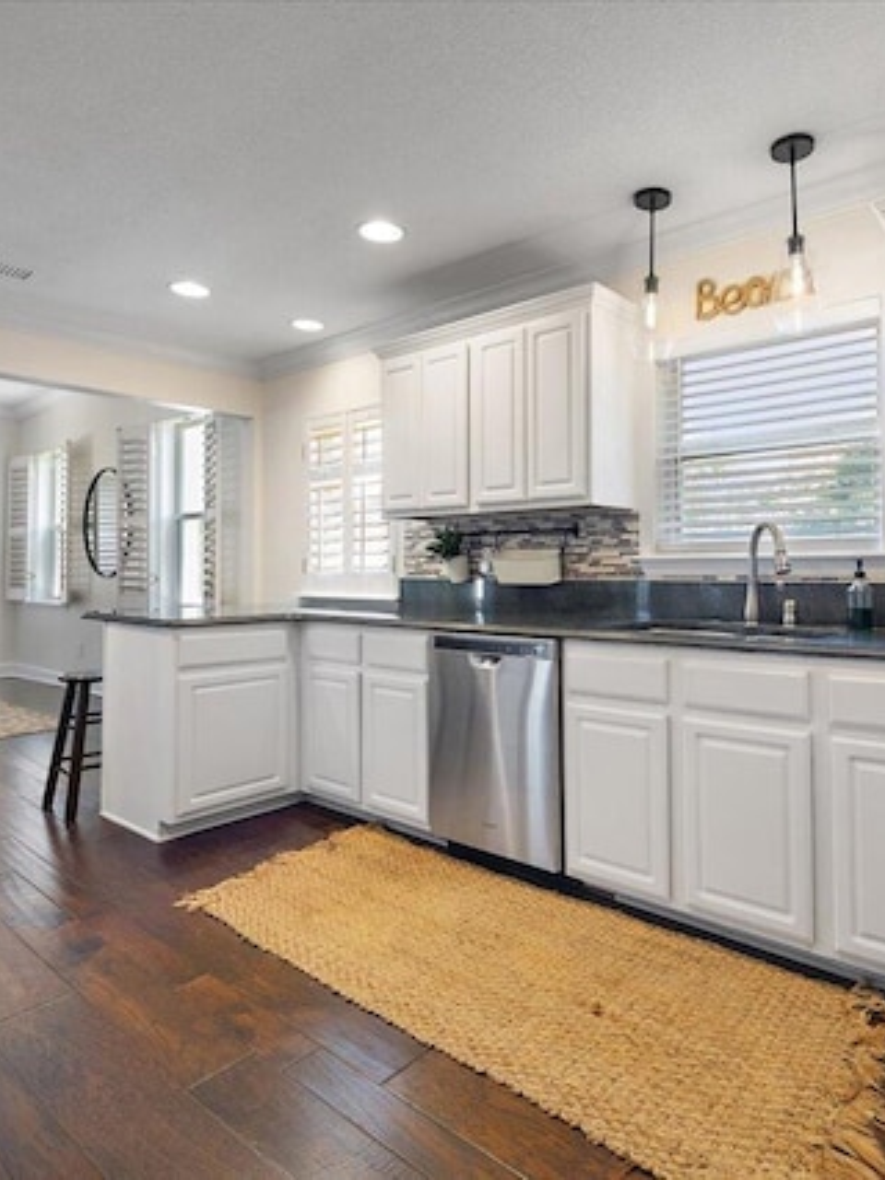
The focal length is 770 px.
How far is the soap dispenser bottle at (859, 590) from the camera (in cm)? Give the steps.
Opposite edges: (859, 558), (859, 630)
Actual size ~ 23.8 cm
Apparent size = 630 - 558 = 72 px
Distance from the camera = focal length * actual size / apparent size = 770 * 23.8 / 72 = 254.5 cm
